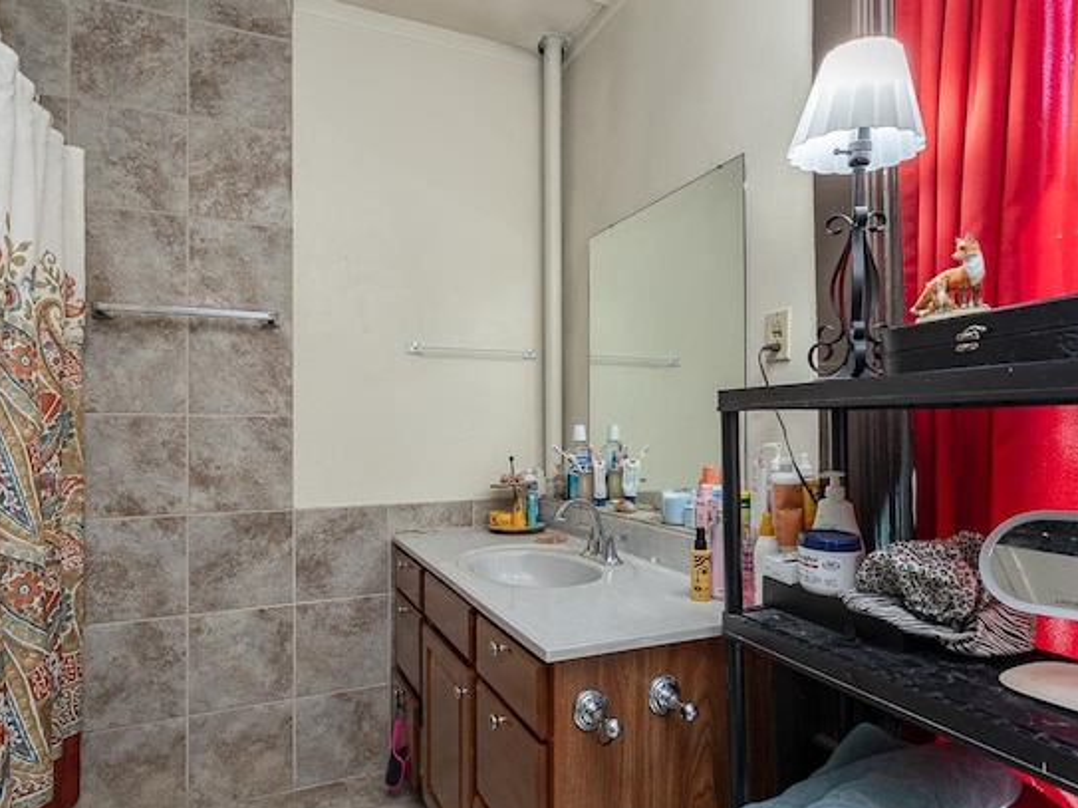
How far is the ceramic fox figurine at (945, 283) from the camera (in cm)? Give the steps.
Edges: (973, 236), (917, 317)
Actual span: about 13.0 cm
Span in the image = sqrt((973 - 917)^2 + (317 - 236)^2) = 98 px
Focal length: about 600 px
Depth = focal length * actual span / span in the image = 600 * 13.0 / 98 = 79.6 cm
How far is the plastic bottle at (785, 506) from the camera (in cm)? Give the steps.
Edges: (785, 464), (787, 550)
Actual span: about 15.6 cm
Span in the image = sqrt((787 - 785)^2 + (550 - 464)^2) = 86 px
Depth = focal length * actual span / span in the image = 600 * 15.6 / 86 = 108.8 cm
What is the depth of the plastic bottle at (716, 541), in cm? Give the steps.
Edges: (714, 486), (718, 598)
Actual span: about 22.9 cm
Span in the image = sqrt((718 - 714)^2 + (598 - 486)^2) = 112 px
Depth = focal length * actual span / span in the image = 600 * 22.9 / 112 = 122.7 cm
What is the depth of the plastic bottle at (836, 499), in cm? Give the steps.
Edges: (836, 470), (836, 530)
Actual span: about 9.6 cm
Span in the image = 530 - 470 = 60 px
Depth = focal length * actual span / span in the image = 600 * 9.6 / 60 = 96.0 cm
